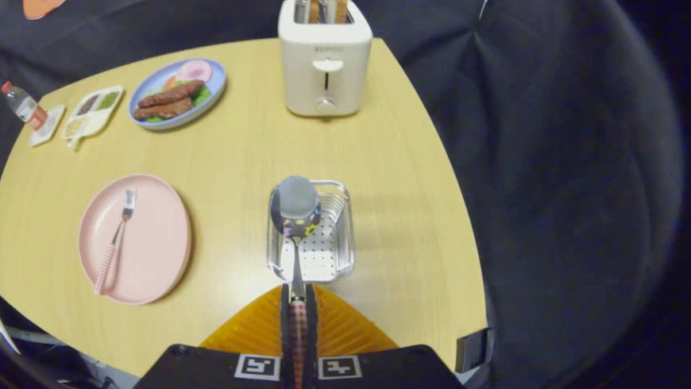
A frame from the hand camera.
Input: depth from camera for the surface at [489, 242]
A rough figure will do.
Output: 84 cm.
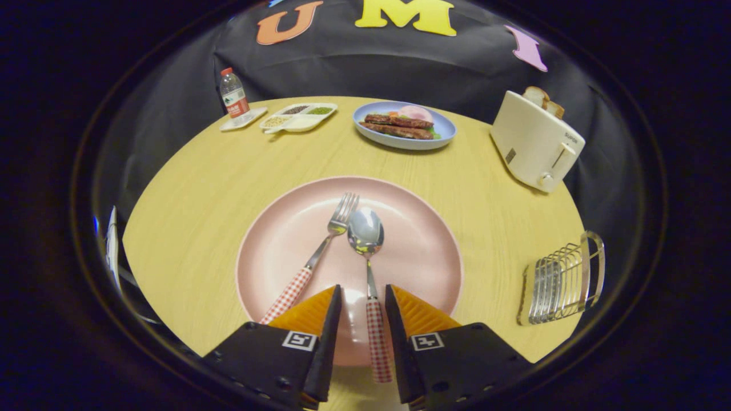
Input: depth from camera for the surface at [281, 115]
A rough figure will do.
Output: 34 cm.
